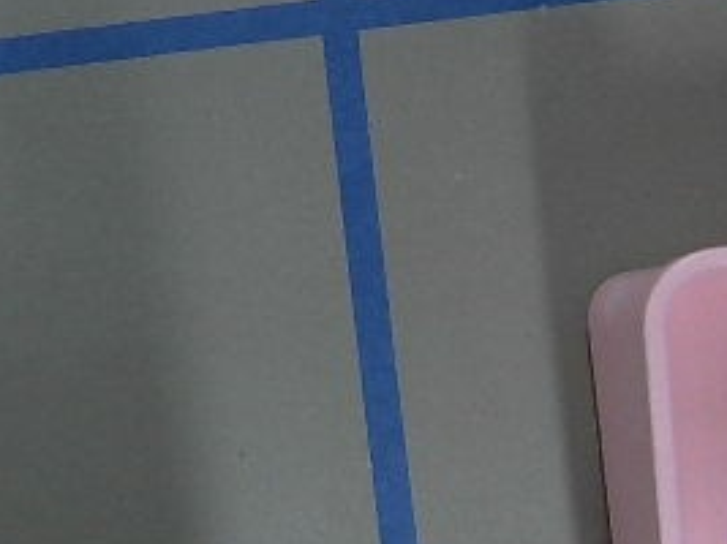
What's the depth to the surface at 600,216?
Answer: 34.9 cm.
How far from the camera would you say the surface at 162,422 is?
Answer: 34.9 cm.
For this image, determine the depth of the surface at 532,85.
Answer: 34.7 cm.
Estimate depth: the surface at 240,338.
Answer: 34.8 cm.
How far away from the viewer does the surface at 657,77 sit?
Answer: 34.8 cm.
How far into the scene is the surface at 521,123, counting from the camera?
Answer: 34.8 cm.
